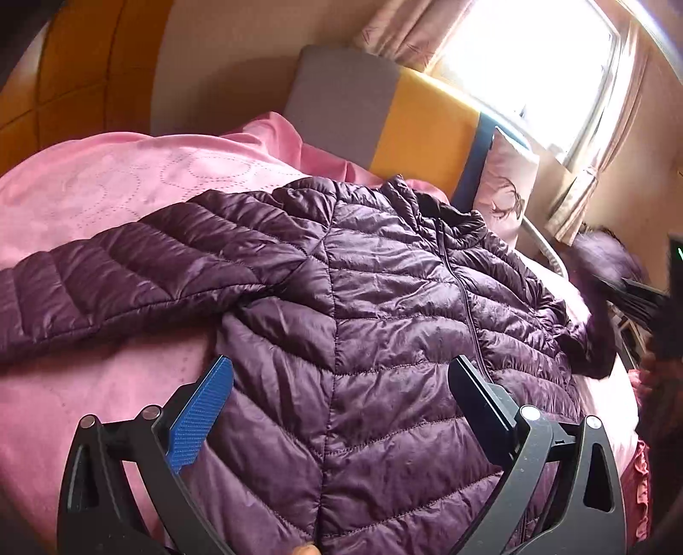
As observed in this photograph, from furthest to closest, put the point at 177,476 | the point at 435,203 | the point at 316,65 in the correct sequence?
the point at 316,65, the point at 435,203, the point at 177,476

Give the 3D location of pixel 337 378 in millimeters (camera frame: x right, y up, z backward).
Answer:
(-2, -62, -169)

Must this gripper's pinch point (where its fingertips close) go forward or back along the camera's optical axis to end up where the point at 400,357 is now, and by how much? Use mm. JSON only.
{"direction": "forward", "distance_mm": 63}

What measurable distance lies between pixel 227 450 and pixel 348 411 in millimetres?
79

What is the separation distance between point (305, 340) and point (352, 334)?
0.04 m

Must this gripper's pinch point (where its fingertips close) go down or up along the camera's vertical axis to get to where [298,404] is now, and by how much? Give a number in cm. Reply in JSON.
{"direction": "down", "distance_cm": 3.8}

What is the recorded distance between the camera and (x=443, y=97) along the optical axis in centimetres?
81.2

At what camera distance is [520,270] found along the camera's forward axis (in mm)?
366

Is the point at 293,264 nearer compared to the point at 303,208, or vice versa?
the point at 293,264

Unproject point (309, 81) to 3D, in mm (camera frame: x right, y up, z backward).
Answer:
(-118, 766, -767)

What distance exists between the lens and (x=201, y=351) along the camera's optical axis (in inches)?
6.48

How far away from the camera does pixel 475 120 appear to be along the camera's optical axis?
0.86 m

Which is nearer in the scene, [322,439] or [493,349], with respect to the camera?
[322,439]

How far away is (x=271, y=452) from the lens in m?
0.12

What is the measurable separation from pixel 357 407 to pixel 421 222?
29.3cm

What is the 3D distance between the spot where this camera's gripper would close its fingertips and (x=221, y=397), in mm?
62

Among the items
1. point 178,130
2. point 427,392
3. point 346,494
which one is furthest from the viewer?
point 178,130

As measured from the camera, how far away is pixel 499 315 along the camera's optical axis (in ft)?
0.90

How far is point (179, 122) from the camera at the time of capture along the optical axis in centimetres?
101.4

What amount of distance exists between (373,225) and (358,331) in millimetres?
156

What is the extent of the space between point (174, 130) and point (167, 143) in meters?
1.05

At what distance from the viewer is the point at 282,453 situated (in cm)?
12.4

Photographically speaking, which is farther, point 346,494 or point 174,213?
point 174,213

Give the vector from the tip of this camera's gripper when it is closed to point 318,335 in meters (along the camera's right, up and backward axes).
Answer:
(-0.016, -0.002, -0.057)

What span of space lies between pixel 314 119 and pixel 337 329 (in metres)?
0.92

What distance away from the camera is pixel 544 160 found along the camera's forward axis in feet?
3.83

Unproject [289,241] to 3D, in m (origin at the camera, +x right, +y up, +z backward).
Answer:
(-0.047, 0.040, -0.237)
